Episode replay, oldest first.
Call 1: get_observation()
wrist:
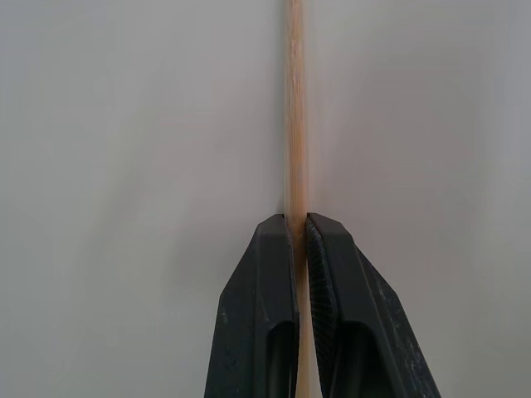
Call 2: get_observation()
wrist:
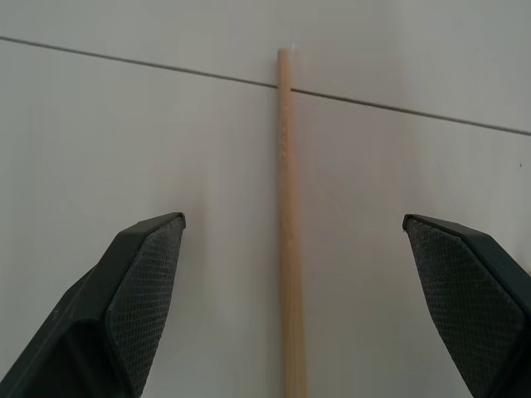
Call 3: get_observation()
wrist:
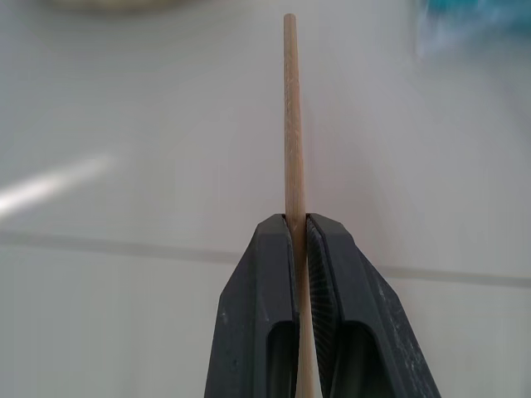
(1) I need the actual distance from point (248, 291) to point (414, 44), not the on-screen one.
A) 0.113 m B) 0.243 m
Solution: B
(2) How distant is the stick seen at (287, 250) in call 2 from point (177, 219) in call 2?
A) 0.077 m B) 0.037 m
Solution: B
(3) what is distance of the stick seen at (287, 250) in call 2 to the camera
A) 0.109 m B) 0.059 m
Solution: A
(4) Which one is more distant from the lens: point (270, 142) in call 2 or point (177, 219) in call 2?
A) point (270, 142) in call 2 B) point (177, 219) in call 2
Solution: A
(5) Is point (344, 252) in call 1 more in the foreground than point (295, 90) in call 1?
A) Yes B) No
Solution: A
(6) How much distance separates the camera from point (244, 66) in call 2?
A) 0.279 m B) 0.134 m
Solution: B
